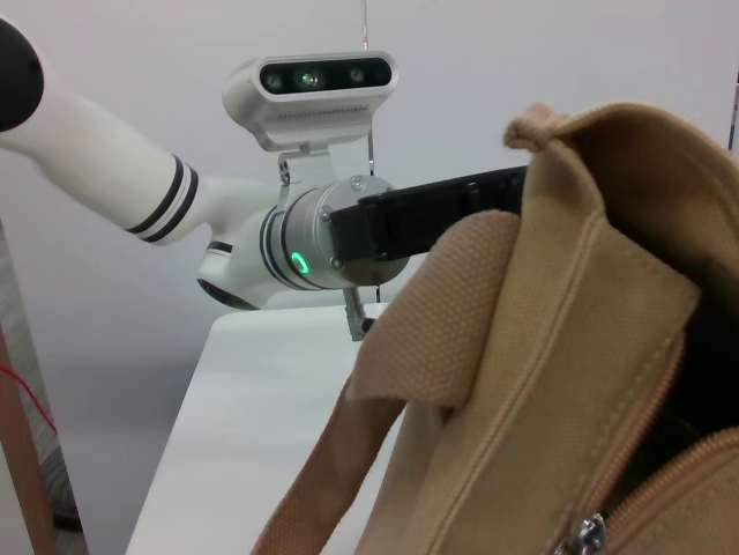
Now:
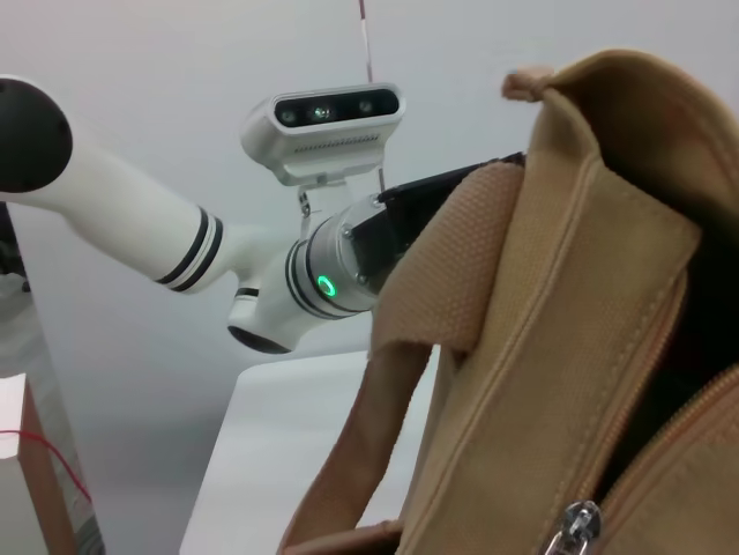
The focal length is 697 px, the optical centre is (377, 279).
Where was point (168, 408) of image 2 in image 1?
[138, 354]
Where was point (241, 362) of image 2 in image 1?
[215, 310]
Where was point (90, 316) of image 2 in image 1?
[62, 259]
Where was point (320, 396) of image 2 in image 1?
[292, 351]
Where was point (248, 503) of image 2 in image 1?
[216, 456]
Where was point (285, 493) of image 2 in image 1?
[253, 448]
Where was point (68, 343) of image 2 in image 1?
[39, 285]
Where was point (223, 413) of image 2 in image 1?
[194, 361]
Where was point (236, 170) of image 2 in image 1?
[216, 120]
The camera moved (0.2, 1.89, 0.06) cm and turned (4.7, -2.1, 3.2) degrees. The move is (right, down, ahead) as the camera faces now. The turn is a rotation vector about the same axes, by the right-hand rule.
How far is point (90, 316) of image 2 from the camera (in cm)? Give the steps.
Match in image 1: (62, 259)
Lens distortion: small
With the camera's turn undone = (62, 259) rotated by (-4.7, 2.1, -3.2) degrees = (93, 333)
Disparity in y = 333 - 316 = 17 px
Pixels from centre = 333 - 279 = 54 px
Depth = (focal length * move down - pixels from centre * move ahead) / disparity = (697 * 1.89 - 54 * 0.06) / 17 = (1317.33 - 3.24) / 17 = 1314.09 / 17 = 77.3 cm
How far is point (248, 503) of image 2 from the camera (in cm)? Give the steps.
Match in image 1: (216, 456)
Lens distortion: small
With the camera's turn undone = (216, 456) rotated by (-4.7, 2.1, -3.2) degrees = (251, 525)
Disparity in y = 525 - 503 = 22 px
Pixels from centre = 525 - 279 = 246 px
Depth = (focal length * move down - pixels from centre * move ahead) / disparity = (697 * 1.89 - 246 * 0.06) / 22 = (1317.33 - 14.76) / 22 = 1302.57 / 22 = 59.2 cm
